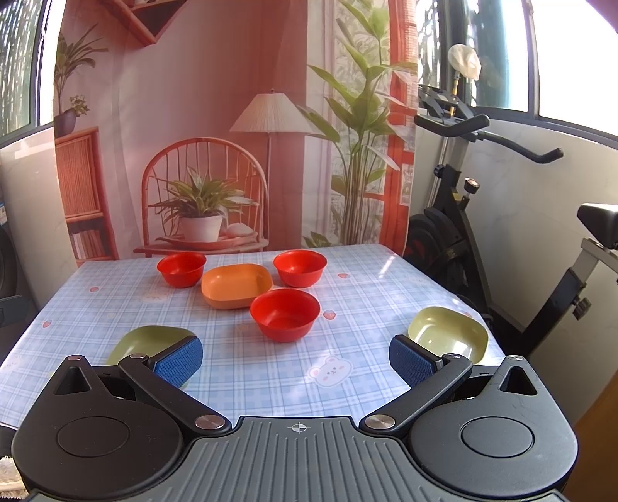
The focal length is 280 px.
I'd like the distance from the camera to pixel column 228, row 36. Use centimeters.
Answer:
61.8 cm
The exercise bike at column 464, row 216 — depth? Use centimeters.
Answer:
83.8 cm
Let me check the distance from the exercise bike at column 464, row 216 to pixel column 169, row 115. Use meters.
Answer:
0.984 m
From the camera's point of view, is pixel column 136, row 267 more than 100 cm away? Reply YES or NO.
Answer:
NO
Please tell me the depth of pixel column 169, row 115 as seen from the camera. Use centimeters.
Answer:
70.6 cm
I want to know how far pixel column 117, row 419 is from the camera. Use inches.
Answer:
1.9 in
